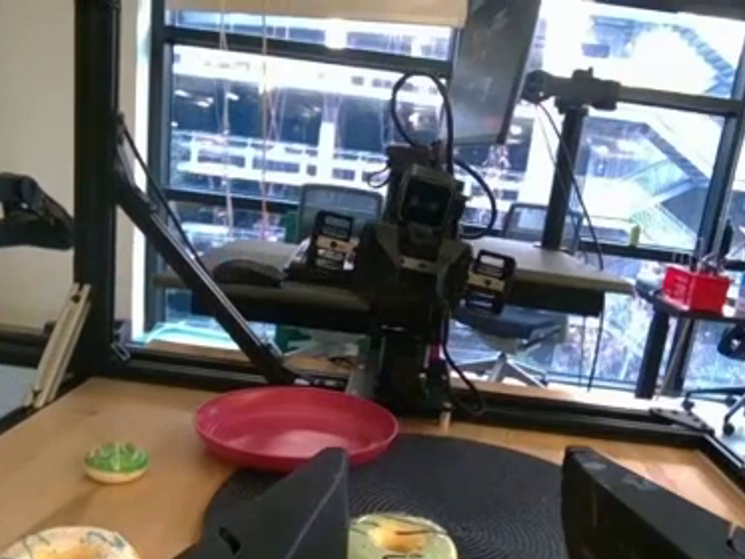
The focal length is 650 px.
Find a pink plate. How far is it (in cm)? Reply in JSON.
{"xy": [266, 426], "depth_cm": 67.2}
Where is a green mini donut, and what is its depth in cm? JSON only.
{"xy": [116, 462], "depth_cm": 53.1}
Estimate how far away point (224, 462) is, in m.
0.583
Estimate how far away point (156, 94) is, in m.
3.294
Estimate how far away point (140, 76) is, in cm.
316.4
